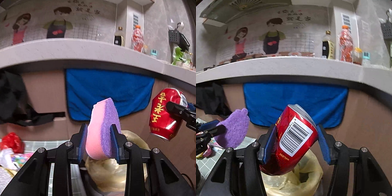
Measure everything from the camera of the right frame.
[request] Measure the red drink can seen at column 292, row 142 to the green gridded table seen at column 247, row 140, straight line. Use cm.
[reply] 36.8 cm
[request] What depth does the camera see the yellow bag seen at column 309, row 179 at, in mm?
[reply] 211 mm
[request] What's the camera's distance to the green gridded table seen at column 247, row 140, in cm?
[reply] 35.2 cm
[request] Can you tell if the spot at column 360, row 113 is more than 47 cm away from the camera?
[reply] no
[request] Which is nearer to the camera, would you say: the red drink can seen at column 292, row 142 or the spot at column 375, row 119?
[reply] the red drink can seen at column 292, row 142
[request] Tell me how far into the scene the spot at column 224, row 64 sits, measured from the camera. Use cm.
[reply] 85.7 cm
